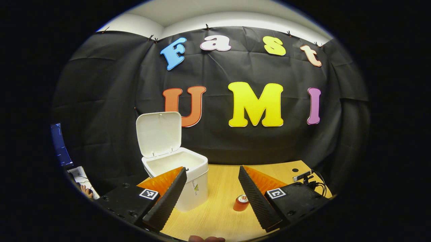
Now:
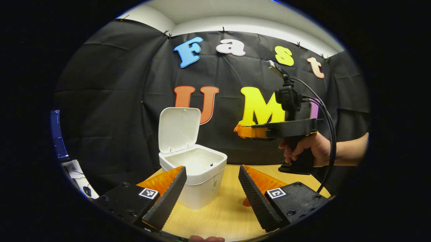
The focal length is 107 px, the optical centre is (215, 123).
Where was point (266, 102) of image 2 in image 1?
[258, 97]
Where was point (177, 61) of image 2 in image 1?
[163, 64]
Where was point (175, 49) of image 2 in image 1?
[161, 52]
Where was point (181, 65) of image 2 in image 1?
[168, 68]
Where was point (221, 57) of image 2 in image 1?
[206, 55]
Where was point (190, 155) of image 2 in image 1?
[177, 158]
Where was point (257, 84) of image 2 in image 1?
[246, 79]
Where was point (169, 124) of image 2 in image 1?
[148, 130]
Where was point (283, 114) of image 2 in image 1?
[278, 108]
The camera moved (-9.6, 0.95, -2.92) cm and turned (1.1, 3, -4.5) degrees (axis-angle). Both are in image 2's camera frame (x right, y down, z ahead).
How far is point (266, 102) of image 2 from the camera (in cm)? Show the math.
Match in image 1: (258, 97)
Lens distortion: too large to triangulate
Depth ≈ 61.6 cm
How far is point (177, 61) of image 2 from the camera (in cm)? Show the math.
Match in image 1: (163, 64)
Lens distortion: too large to triangulate
Depth ≈ 67.7 cm
